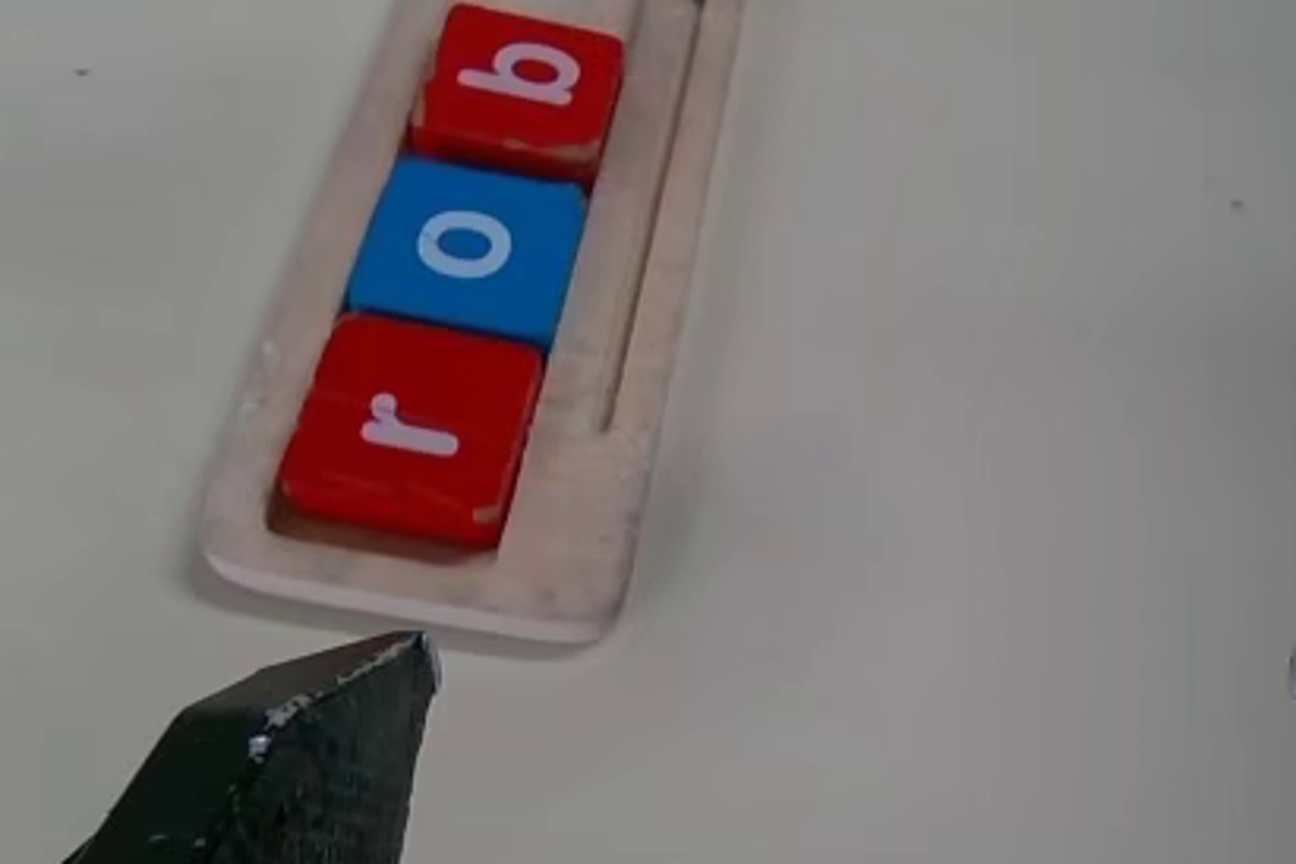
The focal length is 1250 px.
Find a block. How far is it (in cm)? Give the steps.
Position in the image: (468, 247)
Edges: (371, 227), (568, 270)
Size in the image = √((568 - 371)² + (270 - 227)²) = 202 px
Real size ≈ 3.1 cm
Distance = focal length × real size / size in the image = 1250 × 3.1 / 202 = 19.2 cm
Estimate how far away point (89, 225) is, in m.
0.193
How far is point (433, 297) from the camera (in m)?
0.187
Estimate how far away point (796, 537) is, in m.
0.188
